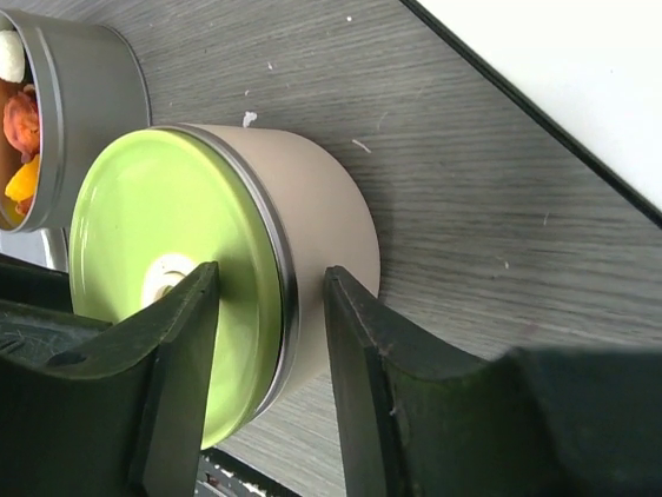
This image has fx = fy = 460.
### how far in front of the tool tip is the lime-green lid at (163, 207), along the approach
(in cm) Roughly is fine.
About 3cm

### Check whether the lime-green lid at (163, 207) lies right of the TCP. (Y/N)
N

